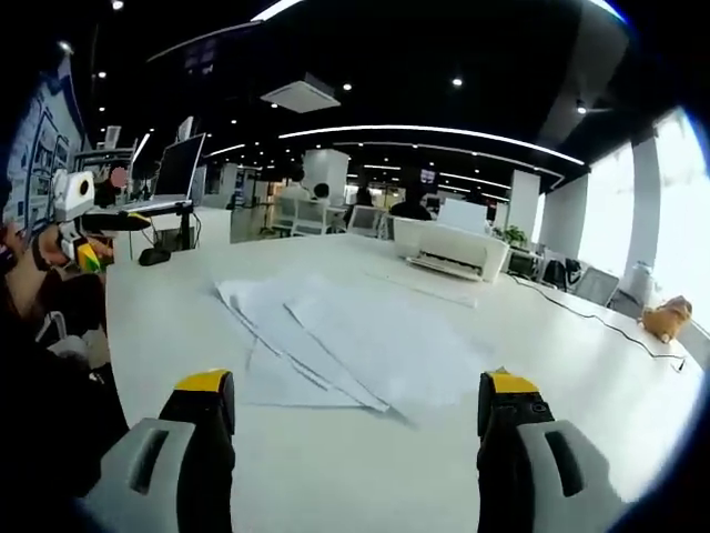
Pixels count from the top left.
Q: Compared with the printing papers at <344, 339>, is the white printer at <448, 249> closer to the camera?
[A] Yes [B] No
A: [B]
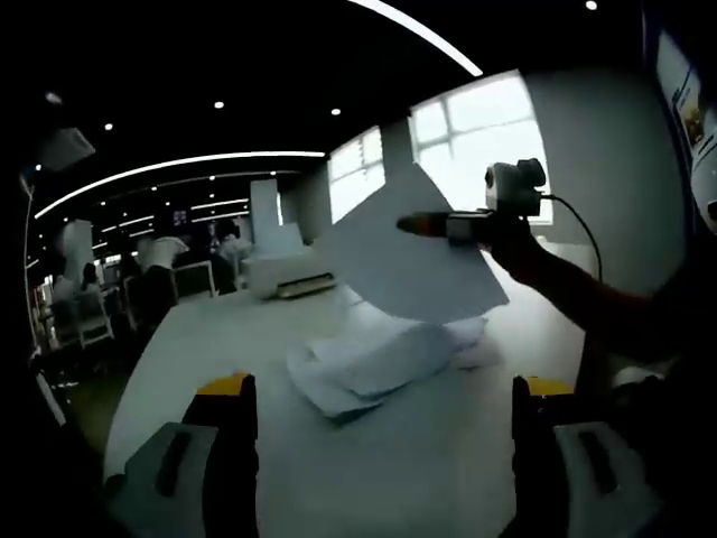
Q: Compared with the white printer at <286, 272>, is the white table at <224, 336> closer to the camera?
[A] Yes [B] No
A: [A]
